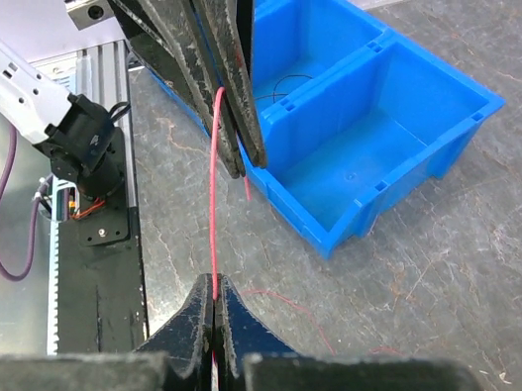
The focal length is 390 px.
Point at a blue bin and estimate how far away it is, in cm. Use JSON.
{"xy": [365, 116], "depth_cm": 55.3}
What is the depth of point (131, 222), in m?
0.539
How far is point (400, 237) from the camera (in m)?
0.475
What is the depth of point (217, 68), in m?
0.117
